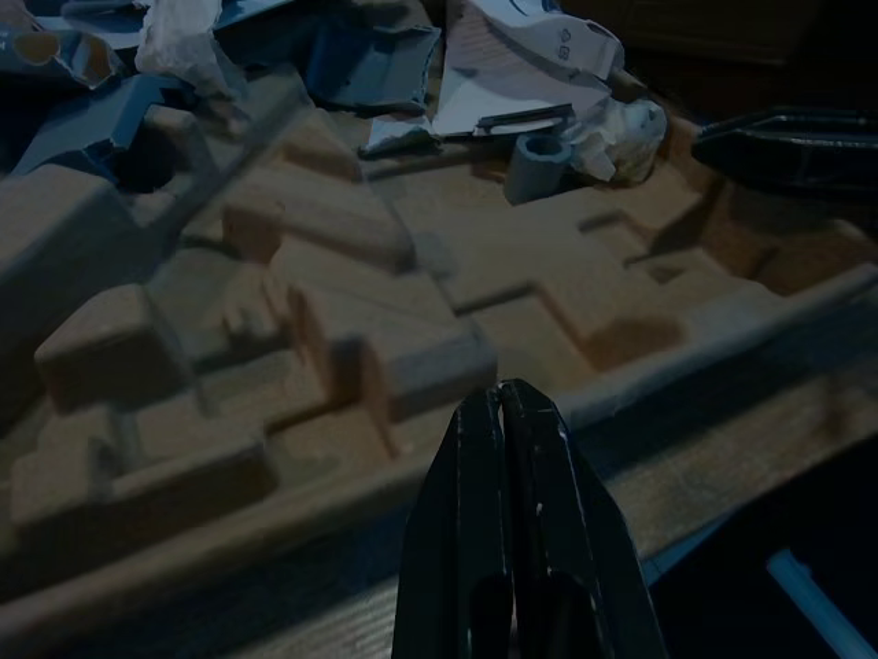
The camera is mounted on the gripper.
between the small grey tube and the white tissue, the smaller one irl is the small grey tube.
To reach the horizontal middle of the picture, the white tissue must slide left.
